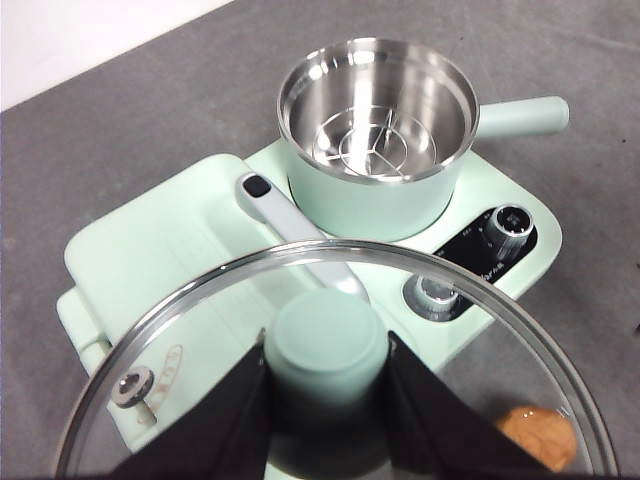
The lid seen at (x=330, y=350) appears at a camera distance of 104 mm.
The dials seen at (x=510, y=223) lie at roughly 372 mm from the camera.
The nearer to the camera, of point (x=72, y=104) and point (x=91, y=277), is point (x=91, y=277).
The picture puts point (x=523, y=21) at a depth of 632 mm.
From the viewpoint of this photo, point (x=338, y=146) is 416 mm away.
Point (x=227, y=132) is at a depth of 538 mm.
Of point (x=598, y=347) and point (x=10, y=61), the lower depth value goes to point (x=598, y=347).
